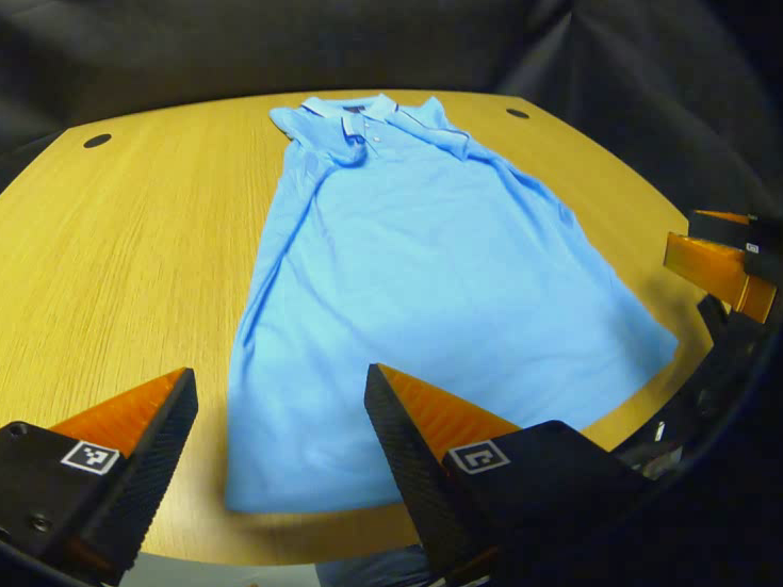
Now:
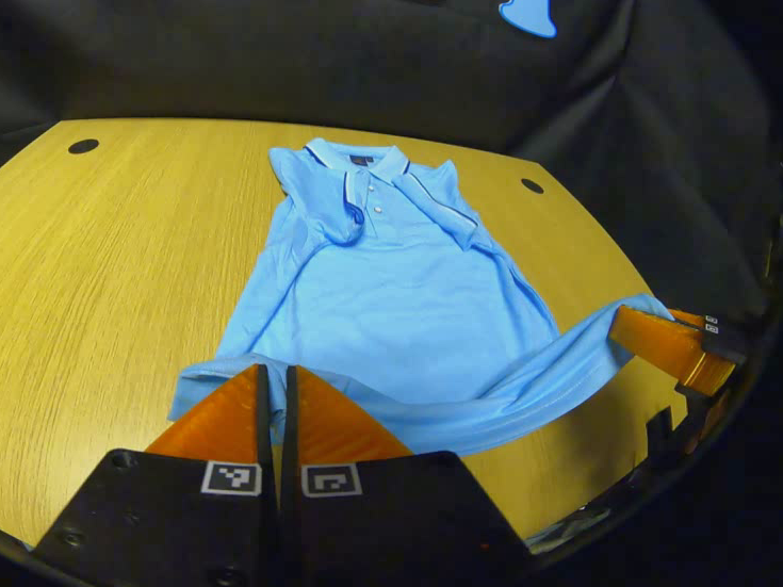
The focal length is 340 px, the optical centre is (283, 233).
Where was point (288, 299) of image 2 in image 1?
[311, 209]
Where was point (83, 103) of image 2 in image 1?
[87, 108]
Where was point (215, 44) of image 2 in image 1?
[201, 33]
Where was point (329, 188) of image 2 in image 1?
[329, 129]
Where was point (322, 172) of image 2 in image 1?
[320, 120]
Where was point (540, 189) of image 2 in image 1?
[526, 115]
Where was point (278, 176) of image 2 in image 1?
[281, 128]
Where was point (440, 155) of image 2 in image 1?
[425, 96]
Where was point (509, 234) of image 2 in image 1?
[502, 146]
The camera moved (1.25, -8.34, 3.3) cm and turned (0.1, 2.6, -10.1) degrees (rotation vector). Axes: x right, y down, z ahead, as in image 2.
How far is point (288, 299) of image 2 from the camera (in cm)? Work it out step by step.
Match in image 1: (311, 209)
Lens distortion: too large to triangulate
Estimated depth ≈ 28.1 cm
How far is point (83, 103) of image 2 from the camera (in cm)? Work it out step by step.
Match in image 1: (87, 108)
Lens distortion: too large to triangulate
Estimated depth ≈ 52.6 cm
